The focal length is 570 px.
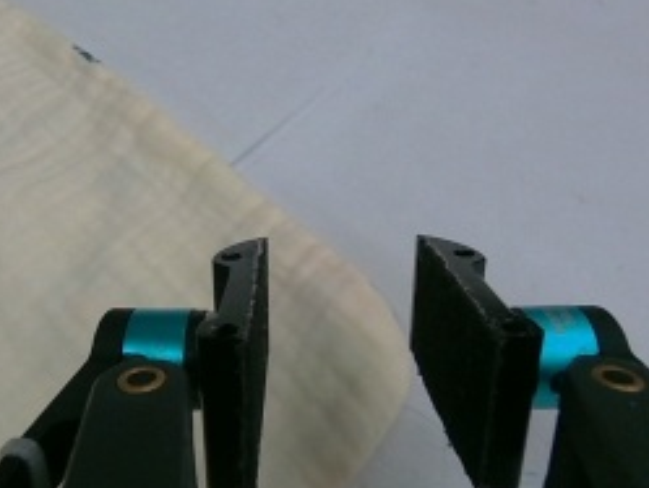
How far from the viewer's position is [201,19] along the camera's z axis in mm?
223

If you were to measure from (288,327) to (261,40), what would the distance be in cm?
11.8

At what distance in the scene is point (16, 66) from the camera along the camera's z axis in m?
0.214

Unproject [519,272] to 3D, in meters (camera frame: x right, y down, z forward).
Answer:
(0.052, 0.008, 0.157)

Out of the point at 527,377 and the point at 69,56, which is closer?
the point at 527,377

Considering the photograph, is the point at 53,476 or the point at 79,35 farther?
the point at 79,35

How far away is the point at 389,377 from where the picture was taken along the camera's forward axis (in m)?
0.142

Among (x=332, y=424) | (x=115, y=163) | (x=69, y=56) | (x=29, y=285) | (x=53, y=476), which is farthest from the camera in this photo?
(x=69, y=56)

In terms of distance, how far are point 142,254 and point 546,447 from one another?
0.117 m

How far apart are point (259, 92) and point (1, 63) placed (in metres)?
0.107

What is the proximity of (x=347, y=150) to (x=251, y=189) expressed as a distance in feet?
0.110

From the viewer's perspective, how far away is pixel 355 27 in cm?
21.5

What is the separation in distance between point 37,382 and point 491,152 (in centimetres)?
14.7

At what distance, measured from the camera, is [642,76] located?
0.636 feet

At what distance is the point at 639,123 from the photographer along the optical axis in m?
0.183

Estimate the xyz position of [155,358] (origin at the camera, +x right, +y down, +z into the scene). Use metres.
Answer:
(-0.023, 0.015, 0.074)

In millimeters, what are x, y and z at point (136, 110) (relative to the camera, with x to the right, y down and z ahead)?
(-66, -47, 197)

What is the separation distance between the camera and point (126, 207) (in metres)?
0.175

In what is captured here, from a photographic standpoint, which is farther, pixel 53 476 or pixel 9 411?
pixel 9 411

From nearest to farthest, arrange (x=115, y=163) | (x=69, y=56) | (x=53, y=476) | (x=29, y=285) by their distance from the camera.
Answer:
(x=53, y=476) → (x=29, y=285) → (x=115, y=163) → (x=69, y=56)

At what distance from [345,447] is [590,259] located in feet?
0.274

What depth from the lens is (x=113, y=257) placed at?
165mm

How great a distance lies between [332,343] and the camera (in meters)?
0.148
